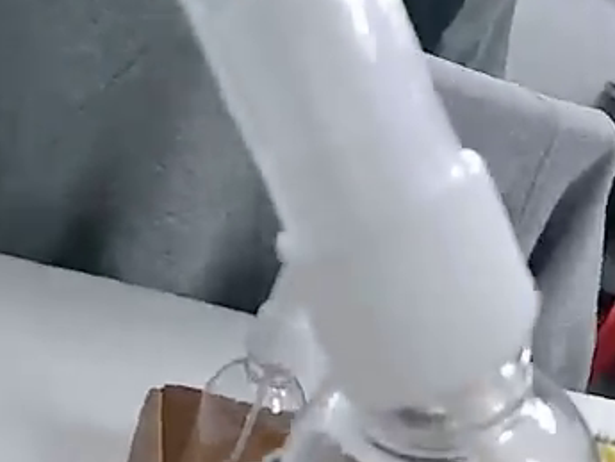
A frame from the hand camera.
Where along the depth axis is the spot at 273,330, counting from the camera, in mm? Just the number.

296

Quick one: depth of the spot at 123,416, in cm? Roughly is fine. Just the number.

41

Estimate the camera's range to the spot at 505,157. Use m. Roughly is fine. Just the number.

0.48

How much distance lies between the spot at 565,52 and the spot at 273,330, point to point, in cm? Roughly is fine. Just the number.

187

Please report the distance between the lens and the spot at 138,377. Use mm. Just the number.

436

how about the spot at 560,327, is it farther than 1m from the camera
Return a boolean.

false

